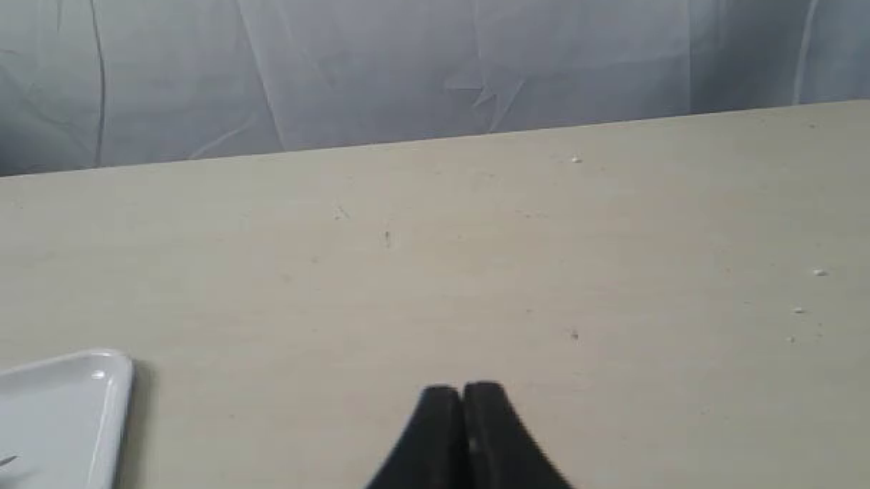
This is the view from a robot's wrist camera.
how far sideways is the white tray near x=62, y=405 from the tool tip
Use centimetres.
22.6 cm to the left.
How much farther forward along the approach axis is the white tray near x=62, y=405 than the fingertips, in centimetres?
25.6 cm.
